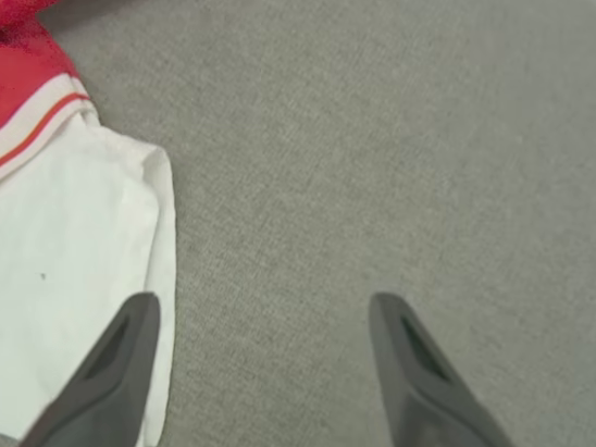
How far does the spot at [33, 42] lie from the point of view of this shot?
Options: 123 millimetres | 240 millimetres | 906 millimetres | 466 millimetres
240 millimetres
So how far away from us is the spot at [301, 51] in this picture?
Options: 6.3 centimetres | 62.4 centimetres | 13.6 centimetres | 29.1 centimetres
29.1 centimetres
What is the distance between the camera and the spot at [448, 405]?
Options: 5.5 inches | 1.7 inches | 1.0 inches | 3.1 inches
3.1 inches
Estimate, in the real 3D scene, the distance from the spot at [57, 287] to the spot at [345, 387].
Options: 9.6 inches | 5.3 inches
5.3 inches
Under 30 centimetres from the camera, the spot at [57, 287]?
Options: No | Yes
Yes
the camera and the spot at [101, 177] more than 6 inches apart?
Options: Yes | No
Yes
